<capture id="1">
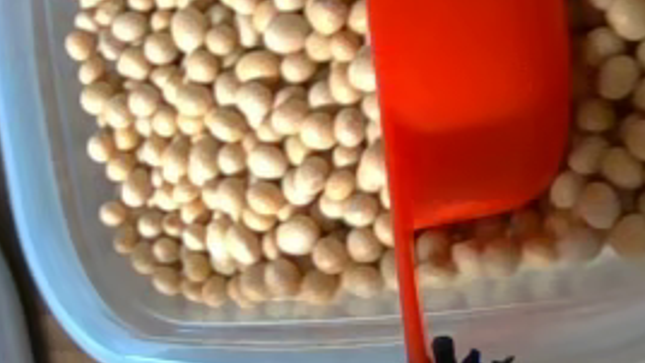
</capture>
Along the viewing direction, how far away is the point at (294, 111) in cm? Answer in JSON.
{"estimate_cm": 14.5}

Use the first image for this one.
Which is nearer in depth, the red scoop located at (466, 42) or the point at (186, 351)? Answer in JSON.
{"estimate": "red scoop located at (466, 42)"}

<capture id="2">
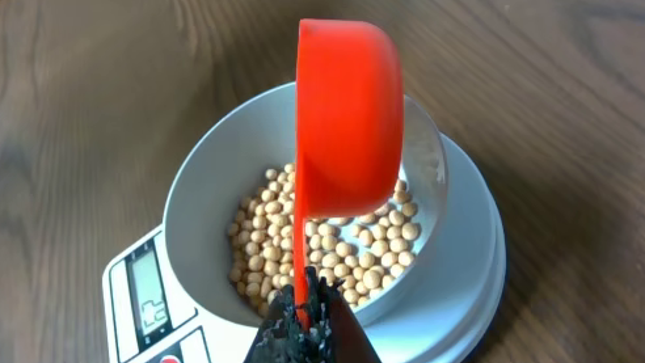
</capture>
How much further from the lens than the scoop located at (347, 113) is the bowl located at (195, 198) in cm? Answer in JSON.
{"estimate_cm": 9.3}

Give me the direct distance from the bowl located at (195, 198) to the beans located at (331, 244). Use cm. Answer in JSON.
{"estimate_cm": 6.7}

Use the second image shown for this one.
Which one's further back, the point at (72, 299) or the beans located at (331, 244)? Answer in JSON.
{"estimate": "point at (72, 299)"}

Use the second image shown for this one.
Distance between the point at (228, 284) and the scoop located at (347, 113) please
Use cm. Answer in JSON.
{"estimate_cm": 11.9}

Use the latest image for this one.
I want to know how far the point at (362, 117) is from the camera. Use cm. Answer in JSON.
{"estimate_cm": 10.5}

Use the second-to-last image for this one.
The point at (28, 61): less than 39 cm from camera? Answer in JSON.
{"estimate": true}

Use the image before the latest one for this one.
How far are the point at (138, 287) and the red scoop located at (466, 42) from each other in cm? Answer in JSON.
{"estimate_cm": 9.5}

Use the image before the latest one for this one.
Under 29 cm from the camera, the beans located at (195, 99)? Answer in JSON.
{"estimate": true}

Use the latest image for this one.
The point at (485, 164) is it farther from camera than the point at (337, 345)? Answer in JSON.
{"estimate": true}

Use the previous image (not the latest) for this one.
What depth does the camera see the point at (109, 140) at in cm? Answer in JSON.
{"estimate_cm": 17.6}

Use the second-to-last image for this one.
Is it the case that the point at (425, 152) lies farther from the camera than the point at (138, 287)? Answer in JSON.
{"estimate": false}

